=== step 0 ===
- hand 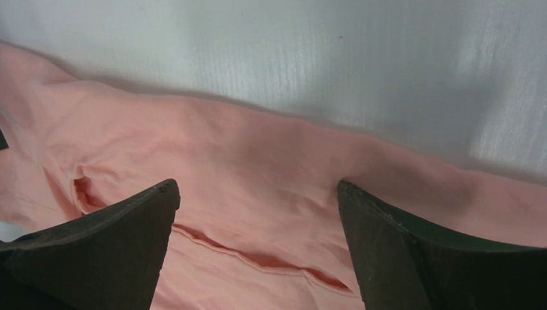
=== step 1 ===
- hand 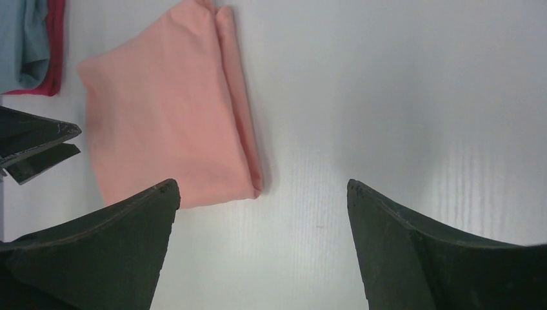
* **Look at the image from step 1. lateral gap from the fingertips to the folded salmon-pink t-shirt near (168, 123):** 0.112 meters to the left
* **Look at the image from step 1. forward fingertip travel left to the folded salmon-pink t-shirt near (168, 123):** 0.146 meters
